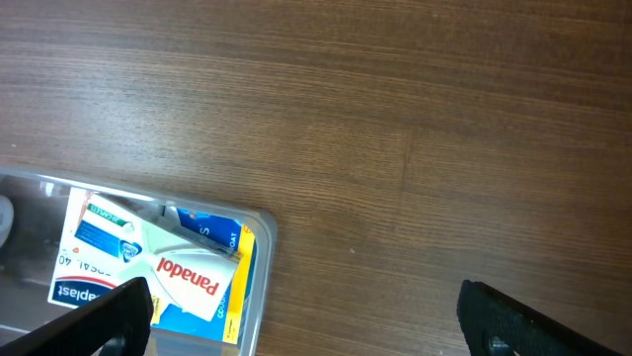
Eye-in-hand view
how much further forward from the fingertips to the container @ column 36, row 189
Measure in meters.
The approach-axis offset between the TCP and the container @ column 36, row 189 is 0.21 meters.
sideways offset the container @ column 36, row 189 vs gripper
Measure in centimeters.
The off-center distance of the container @ column 36, row 189 from the gripper centerline is 28 centimeters left.
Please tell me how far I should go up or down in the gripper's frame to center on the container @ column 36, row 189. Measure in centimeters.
In gripper coordinates, the vertical correction needed to align with the container @ column 36, row 189 is 7 centimeters down.
